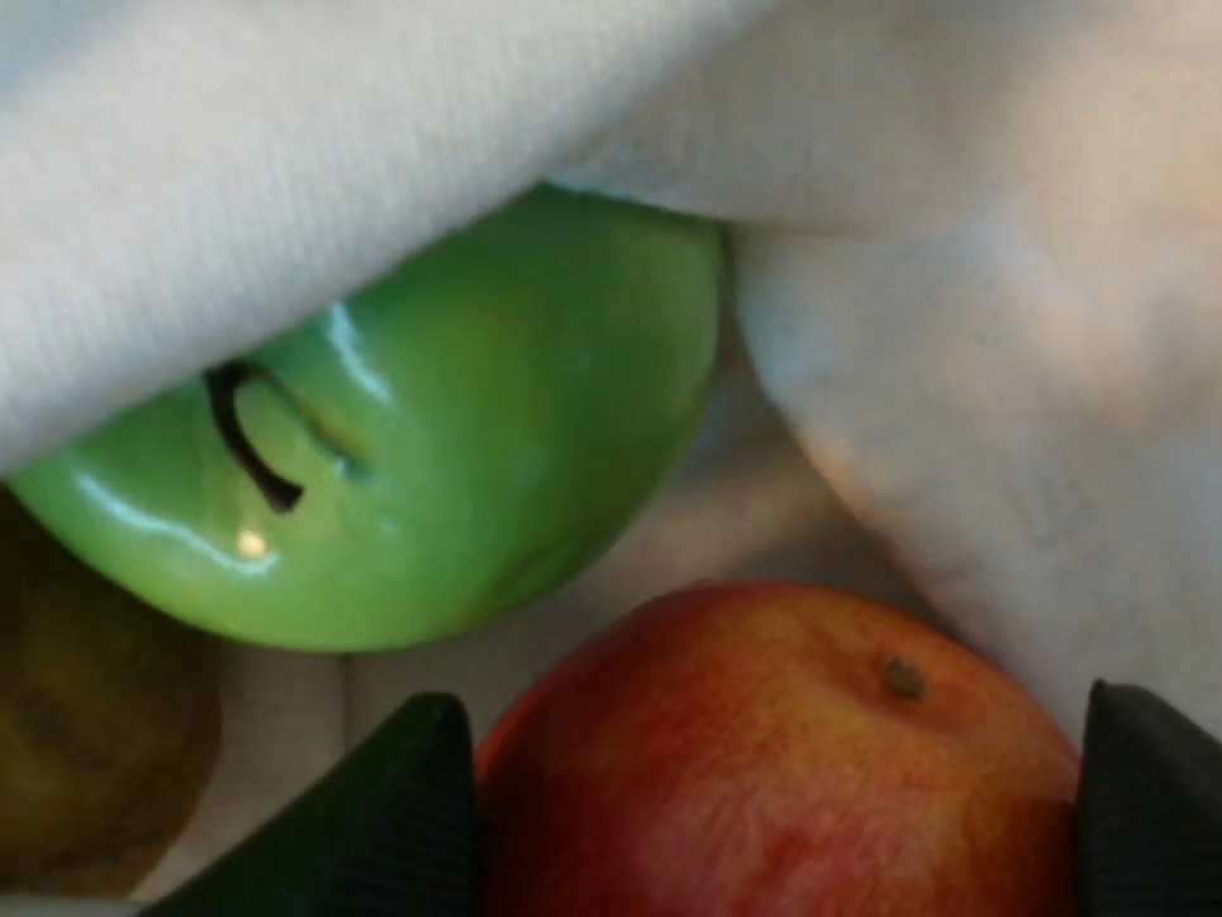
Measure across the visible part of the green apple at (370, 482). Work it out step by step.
Physical size ≈ 6.1 cm
Edges: (149, 603), (723, 292)
Size in pixels = √((723 − 149)² + (603 − 292)²) = 653 px
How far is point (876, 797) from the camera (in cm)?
10.8
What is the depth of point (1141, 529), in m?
0.151
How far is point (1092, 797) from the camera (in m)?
0.112
